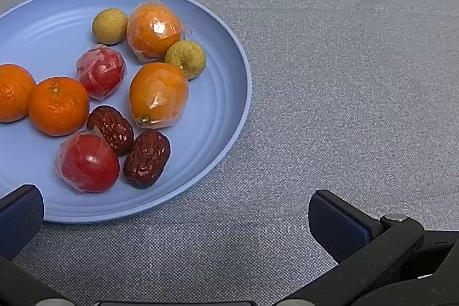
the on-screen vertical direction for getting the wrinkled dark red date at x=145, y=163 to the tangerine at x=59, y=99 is up
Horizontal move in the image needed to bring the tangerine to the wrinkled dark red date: right.
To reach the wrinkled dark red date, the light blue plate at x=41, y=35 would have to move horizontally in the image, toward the right.
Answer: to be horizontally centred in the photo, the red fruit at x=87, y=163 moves right.
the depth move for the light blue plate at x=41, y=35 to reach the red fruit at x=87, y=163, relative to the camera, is closer
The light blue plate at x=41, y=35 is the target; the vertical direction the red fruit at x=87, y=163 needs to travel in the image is up.
